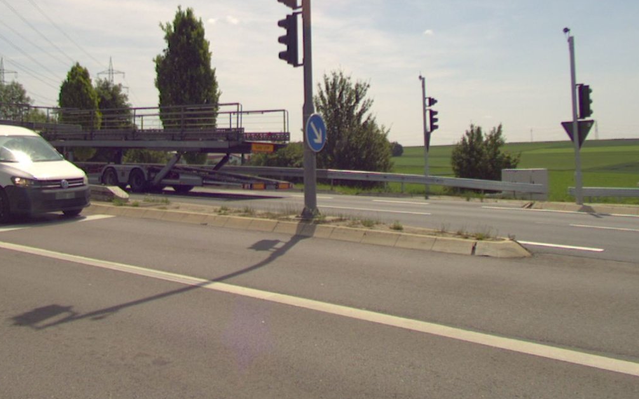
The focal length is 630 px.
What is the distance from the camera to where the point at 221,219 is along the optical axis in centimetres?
1057

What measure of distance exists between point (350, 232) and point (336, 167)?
20.1 meters

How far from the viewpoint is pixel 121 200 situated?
41.0 feet

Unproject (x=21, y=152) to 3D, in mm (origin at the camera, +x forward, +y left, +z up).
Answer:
(12323, 6144, 889)

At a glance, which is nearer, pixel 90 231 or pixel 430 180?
pixel 90 231

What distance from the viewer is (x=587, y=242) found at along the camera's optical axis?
1014 cm

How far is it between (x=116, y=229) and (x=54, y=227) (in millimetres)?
1291

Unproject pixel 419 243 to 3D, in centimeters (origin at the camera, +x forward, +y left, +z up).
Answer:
(875, -127, -53)

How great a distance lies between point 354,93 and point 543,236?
21.3m

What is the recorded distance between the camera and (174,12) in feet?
109

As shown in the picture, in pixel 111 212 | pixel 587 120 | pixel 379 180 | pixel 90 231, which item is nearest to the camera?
pixel 90 231

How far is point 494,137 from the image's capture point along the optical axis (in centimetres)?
4366

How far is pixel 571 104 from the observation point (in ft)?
56.7

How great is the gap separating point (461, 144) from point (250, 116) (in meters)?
29.0

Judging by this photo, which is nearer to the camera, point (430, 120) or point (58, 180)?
point (58, 180)

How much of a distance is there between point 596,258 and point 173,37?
94.5 feet

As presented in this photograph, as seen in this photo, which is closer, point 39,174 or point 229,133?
point 39,174

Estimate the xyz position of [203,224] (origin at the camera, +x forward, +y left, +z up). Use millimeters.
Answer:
(10667, 1957, -428)

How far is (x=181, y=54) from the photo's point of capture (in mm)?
33074

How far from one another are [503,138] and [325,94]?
17.6 m

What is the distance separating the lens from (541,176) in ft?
99.4

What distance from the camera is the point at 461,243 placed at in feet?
27.9

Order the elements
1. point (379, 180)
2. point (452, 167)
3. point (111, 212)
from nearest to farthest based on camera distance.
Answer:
point (111, 212) → point (379, 180) → point (452, 167)
